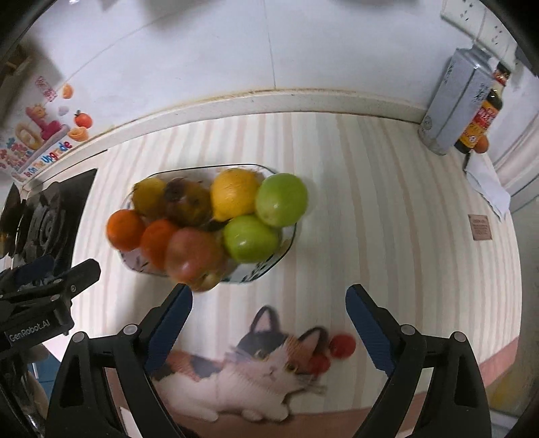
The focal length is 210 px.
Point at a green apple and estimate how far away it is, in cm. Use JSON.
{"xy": [281, 202], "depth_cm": 19.7}
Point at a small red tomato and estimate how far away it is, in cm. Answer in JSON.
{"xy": [343, 344], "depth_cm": 19.4}
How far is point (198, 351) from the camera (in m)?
0.227
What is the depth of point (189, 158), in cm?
32.8
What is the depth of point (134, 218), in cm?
24.7
